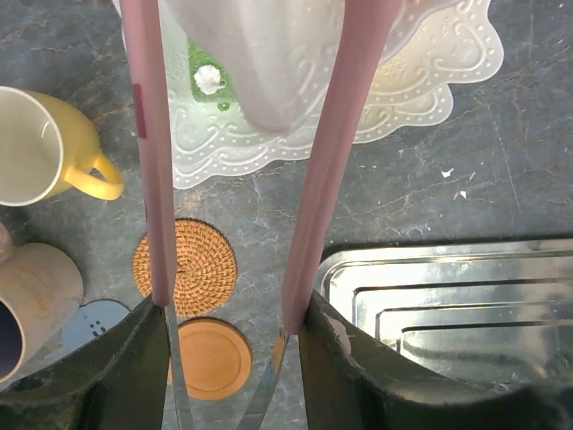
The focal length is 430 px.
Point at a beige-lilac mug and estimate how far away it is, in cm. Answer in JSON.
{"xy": [17, 297], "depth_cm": 32.2}
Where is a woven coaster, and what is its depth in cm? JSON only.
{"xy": [206, 277], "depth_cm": 41.5}
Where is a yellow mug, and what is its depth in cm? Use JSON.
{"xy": [23, 139], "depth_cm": 35.3}
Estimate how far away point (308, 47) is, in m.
0.125
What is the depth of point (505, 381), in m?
0.433
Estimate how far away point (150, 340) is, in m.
0.104
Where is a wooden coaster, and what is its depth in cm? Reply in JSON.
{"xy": [214, 347], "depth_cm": 43.2}
